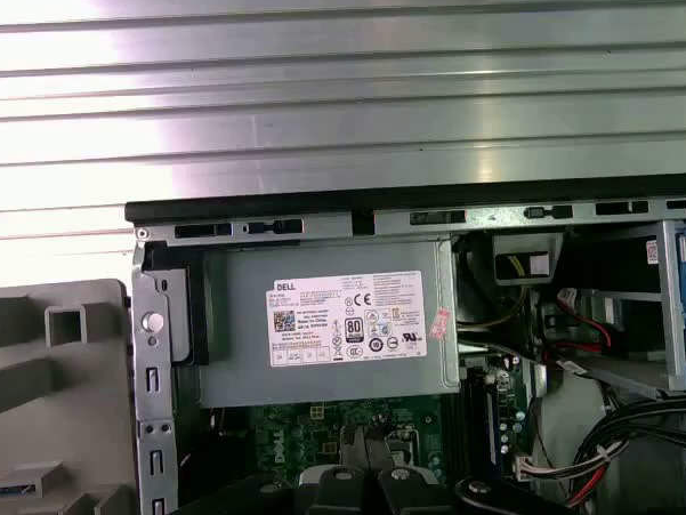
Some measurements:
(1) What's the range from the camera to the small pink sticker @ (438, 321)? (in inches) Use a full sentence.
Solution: Seen from the camera, the small pink sticker @ (438, 321) lies at a depth of 9 inches.
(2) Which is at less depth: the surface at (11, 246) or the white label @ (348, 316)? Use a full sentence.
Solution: Of the surface at (11, 246) and the white label @ (348, 316), the one in front from the camera's view is the white label @ (348, 316).
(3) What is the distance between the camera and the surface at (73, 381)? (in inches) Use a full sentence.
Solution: The camera sees the surface at (73, 381) at a depth of 14 inches.
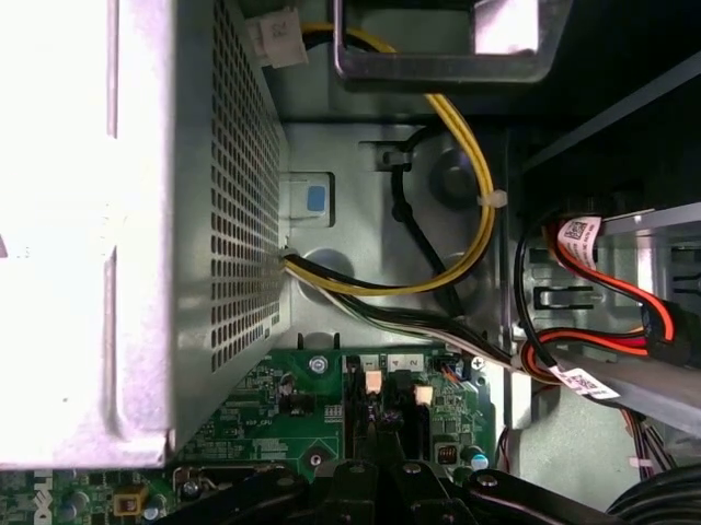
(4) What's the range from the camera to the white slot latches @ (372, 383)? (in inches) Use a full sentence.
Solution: Seen from the camera, the white slot latches @ (372, 383) lie at a depth of 7 inches.
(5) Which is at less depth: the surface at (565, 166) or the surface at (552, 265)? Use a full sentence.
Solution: Of the surface at (565, 166) and the surface at (552, 265), the one in front from the camera's view is the surface at (565, 166).
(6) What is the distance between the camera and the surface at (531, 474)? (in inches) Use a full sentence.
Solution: The camera sees the surface at (531, 474) at a depth of 8 inches.
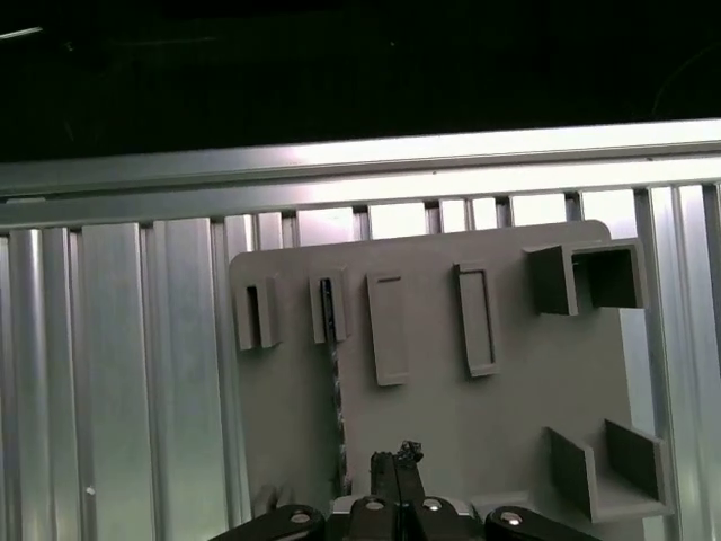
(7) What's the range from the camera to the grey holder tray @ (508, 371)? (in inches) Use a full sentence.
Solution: Seen from the camera, the grey holder tray @ (508, 371) lies at a depth of 9 inches.
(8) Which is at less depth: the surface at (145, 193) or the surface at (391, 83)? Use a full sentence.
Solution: Of the surface at (145, 193) and the surface at (391, 83), the one in front from the camera's view is the surface at (145, 193).
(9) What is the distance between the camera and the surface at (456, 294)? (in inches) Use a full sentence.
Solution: The camera sees the surface at (456, 294) at a depth of 9 inches.
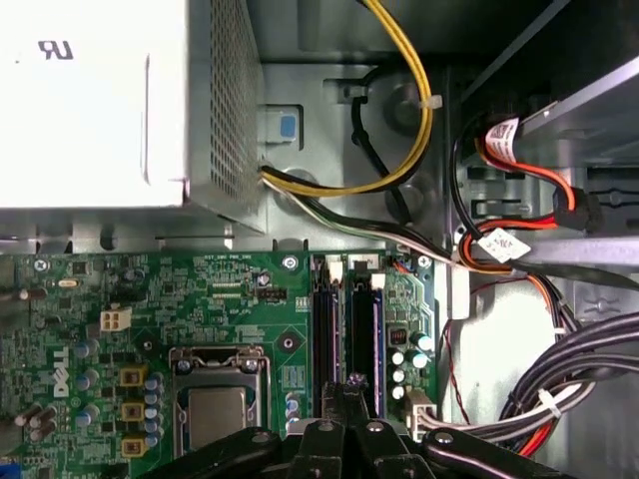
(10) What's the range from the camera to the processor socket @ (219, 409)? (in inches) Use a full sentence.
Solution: Seen from the camera, the processor socket @ (219, 409) lies at a depth of 8 inches.
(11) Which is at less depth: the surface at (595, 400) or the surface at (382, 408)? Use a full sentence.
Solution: Of the surface at (595, 400) and the surface at (382, 408), the one in front from the camera's view is the surface at (382, 408).
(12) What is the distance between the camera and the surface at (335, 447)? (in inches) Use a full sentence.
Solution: The camera sees the surface at (335, 447) at a depth of 4 inches.
